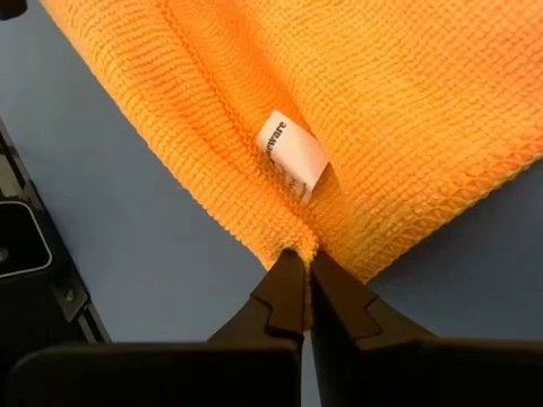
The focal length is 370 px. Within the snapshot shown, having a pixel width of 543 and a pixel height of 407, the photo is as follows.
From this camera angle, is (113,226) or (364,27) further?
(113,226)

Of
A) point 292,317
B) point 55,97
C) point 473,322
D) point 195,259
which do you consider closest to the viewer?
point 292,317

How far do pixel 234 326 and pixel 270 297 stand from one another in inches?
0.50

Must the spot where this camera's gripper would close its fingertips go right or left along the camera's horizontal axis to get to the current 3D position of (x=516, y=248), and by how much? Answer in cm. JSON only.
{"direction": "right", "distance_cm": 5.4}

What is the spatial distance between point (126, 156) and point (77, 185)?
42 mm

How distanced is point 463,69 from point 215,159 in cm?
7.3

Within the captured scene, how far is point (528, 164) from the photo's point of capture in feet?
0.286

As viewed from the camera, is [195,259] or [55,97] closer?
[195,259]

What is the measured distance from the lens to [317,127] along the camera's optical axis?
10.9 cm

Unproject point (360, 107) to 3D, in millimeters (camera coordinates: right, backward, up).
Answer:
(25, -103, 27)

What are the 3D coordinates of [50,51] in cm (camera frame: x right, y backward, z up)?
(-12.3, -19.9, 8.4)

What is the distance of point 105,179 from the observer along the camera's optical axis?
175mm

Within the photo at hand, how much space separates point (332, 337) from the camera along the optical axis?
0.238 feet

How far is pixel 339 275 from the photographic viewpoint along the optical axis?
86mm

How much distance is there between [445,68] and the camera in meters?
0.095

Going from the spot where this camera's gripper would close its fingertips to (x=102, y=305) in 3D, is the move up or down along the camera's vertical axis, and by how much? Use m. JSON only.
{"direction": "down", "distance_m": 0.032}

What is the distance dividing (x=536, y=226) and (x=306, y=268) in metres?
0.058

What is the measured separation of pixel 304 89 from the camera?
0.112m

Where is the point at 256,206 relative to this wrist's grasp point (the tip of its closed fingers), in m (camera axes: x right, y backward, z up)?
(-0.013, -0.001, 0.018)

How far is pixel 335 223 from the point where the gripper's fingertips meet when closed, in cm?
1.7

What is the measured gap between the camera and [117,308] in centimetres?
17.3

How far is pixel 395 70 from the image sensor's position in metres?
0.102

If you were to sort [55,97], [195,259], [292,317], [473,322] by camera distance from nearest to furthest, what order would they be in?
[292,317], [473,322], [195,259], [55,97]

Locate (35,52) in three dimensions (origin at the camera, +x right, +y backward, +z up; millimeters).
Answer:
(-136, -206, 87)

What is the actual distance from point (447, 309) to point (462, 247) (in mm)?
18

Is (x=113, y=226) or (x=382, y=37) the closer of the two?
(x=382, y=37)

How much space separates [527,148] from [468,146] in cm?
1.2
